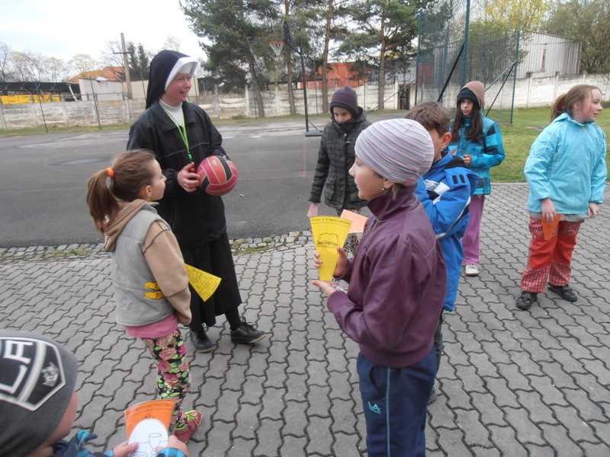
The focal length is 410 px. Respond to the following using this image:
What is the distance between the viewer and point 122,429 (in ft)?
8.34

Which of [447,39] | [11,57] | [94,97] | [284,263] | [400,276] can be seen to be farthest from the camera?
[11,57]

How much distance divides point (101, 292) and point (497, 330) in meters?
3.94

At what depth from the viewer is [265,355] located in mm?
3211

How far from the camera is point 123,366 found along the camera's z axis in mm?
3152

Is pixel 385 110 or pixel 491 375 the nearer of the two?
pixel 491 375

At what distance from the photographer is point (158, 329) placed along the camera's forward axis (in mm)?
2170

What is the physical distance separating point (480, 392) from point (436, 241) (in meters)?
1.66

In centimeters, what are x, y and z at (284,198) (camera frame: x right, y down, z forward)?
(-41, -59, 794)

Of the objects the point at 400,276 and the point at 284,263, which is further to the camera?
the point at 284,263

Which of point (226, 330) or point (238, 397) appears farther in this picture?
point (226, 330)

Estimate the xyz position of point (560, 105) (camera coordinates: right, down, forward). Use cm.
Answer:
(214, -103, 342)

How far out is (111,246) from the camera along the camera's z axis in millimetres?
2076

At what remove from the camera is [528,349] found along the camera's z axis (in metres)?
3.10

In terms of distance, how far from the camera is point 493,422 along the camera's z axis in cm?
244

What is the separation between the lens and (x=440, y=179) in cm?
228

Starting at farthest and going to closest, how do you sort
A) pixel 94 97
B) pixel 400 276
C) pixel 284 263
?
pixel 94 97, pixel 284 263, pixel 400 276

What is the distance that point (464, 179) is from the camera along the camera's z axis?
2193mm

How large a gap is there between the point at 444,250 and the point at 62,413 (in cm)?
197

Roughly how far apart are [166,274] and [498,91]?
16931mm

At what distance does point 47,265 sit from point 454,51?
7893mm

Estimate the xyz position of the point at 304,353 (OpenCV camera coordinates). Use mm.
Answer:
(-3, 978, 3207)

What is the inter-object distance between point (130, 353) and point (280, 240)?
281cm
